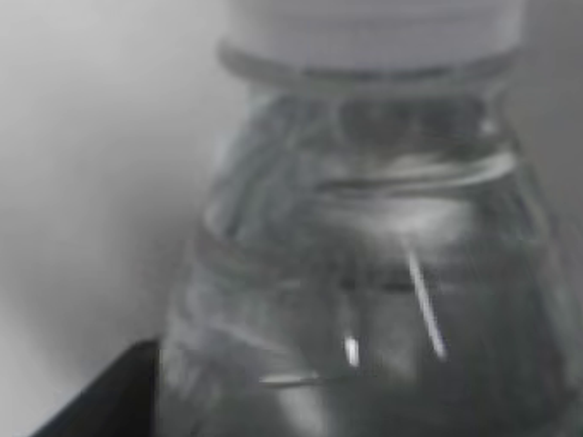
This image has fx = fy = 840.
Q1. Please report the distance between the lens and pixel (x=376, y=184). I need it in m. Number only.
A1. 0.121

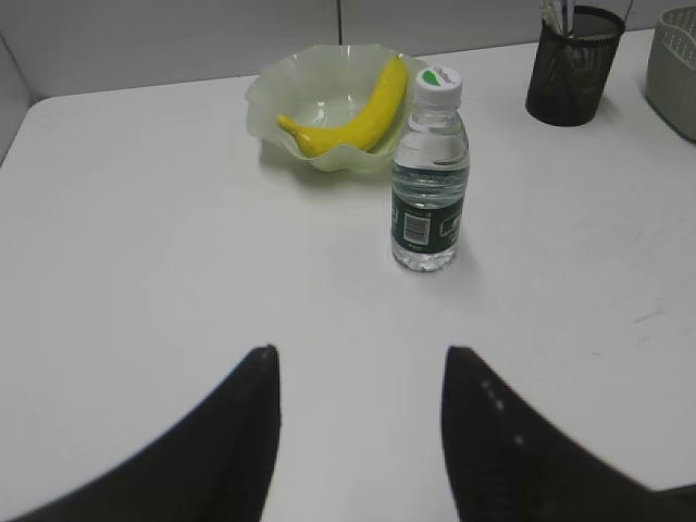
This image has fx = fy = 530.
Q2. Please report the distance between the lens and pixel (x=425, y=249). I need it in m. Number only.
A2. 0.440

